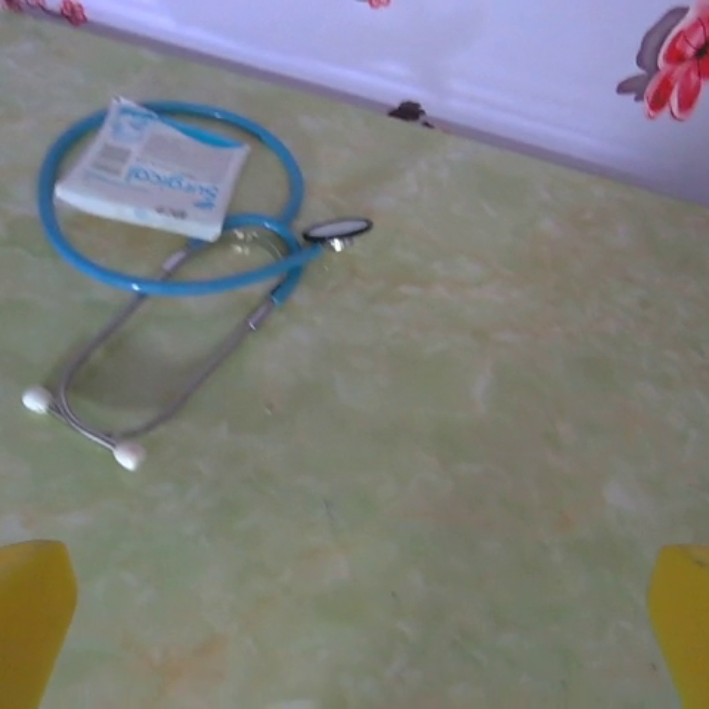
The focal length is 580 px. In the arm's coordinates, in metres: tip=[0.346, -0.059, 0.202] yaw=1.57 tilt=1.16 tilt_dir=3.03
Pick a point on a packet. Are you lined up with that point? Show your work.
Packet: pixel (154, 170)
Spot straight below the gripper: (245, 678)
Error right in the picture ≈ -0.097 m
Error up in the picture ≈ 0.277 m
Picture right, in the arm's axes = (cos(yaw), sin(yaw)) = (cos(1.57), sin(1.57)) = (0.001, 1.000)
Picture up, in the arm's axes = (-sin(yaw), cos(yaw)) = (-1.000, 0.001)
Move = error right × picture right + error up × picture up = -0.097 × (0.001, 1.000) + 0.277 × (-1.000, 0.001) = (-0.277, -0.097) m
Target = tip + move = (0.346, -0.059) + (-0.277, -0.097) = (0.069, -0.156) m
Length of the move = √((-0.277)² + (-0.097)²) = 0.293 m
Lined up (within 0.02 m)? 0.293 ≥ 0.02, so no
